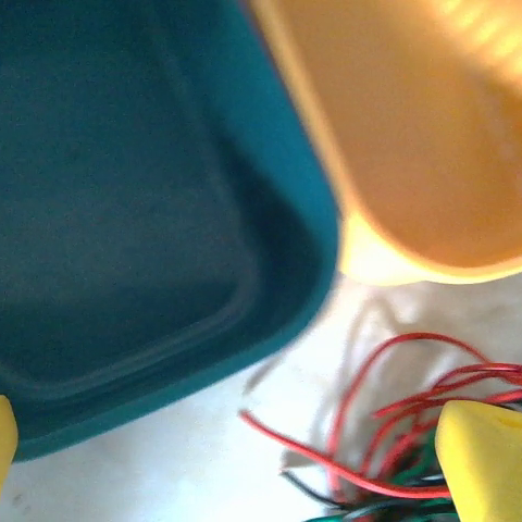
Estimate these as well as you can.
With depth held fixed, what translation aligns the gripper with the teal bin at (99, 196) (cm)? 6.1 cm to the left; 1.1 cm up
If we only count the gripper's forward direction, how far is the teal bin at (99, 196) from the fingertips (cm)? approx. 12.9 cm
